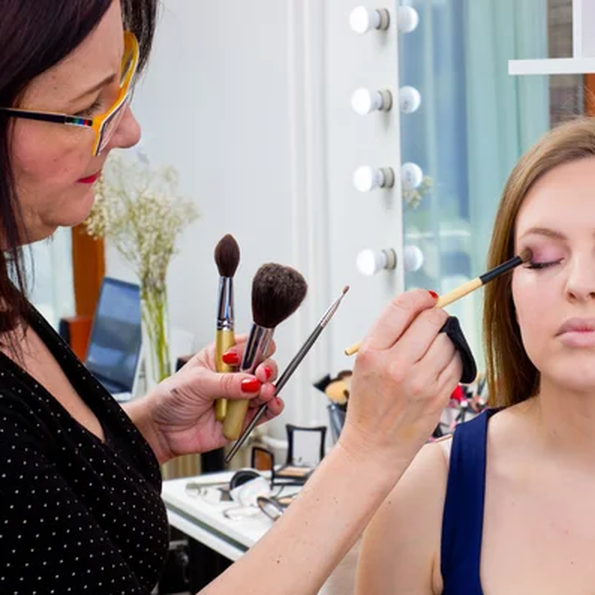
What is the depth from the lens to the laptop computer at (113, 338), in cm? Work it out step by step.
Edges: (130, 282), (108, 391)
Actual span across the line of sight ~ 28.0 cm
Span in the image = sqrt((130 - 108)**2 + (391 - 282)**2) = 111 px
Focal length ~ 1320 px
Distance = focal length * actual span / span in the image = 1320 * 28.0 / 111 = 333.0 cm
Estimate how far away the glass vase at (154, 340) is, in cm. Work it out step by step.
Edges: (152, 281), (159, 382)
Actual span across the line of sight ~ 23.8 cm
Span in the image = sqrt((159 - 152)**2 + (382 - 281)**2) = 101 px
Distance = focal length * actual span / span in the image = 1320 * 23.8 / 101 = 311.0 cm
